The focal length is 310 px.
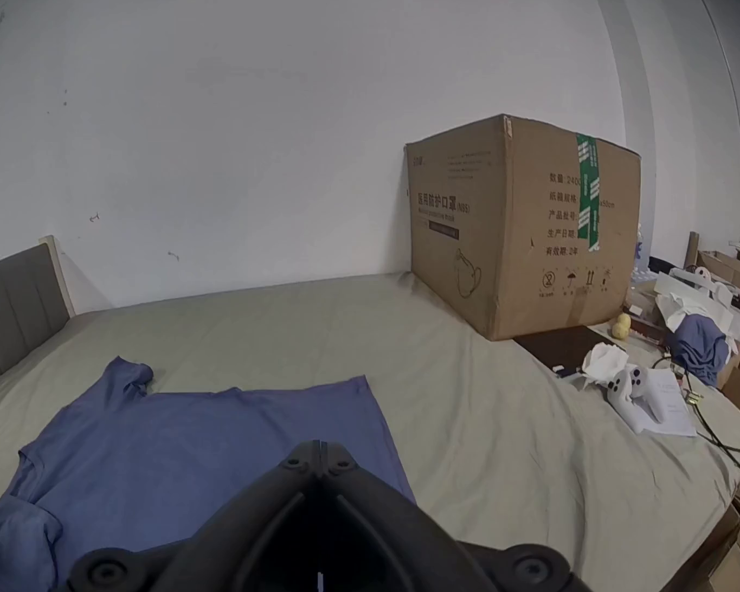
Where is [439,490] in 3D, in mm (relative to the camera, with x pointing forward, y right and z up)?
(327, 94, -235)

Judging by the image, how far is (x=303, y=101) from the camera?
0.945m

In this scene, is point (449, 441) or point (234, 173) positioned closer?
point (449, 441)

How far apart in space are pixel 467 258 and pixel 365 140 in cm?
59.8

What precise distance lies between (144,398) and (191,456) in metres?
0.200

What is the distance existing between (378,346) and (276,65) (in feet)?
3.316

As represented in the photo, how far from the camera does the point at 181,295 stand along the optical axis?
1.063 m

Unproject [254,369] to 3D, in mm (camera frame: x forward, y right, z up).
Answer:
(579, -231, -148)

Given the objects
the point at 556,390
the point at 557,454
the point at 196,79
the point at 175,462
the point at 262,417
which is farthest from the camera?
the point at 196,79

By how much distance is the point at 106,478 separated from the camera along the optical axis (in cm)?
27.4

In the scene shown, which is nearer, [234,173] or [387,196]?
[234,173]

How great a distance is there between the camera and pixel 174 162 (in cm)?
90.2

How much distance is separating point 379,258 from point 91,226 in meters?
1.193

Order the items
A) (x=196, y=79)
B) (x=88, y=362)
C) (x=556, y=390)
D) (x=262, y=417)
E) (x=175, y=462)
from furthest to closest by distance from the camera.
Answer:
(x=196, y=79)
(x=88, y=362)
(x=556, y=390)
(x=262, y=417)
(x=175, y=462)

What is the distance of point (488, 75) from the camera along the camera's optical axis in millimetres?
1033

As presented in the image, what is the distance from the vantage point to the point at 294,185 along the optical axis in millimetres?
1045

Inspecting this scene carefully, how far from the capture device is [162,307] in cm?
94.1

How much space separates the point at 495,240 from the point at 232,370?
2.033ft

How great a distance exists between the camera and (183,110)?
844mm

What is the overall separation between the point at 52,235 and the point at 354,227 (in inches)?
51.78

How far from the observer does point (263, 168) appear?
3.271 ft

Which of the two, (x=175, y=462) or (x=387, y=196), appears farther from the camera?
(x=387, y=196)

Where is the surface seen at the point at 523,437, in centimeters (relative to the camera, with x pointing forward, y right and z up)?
(40.1, 23.8, -20.3)
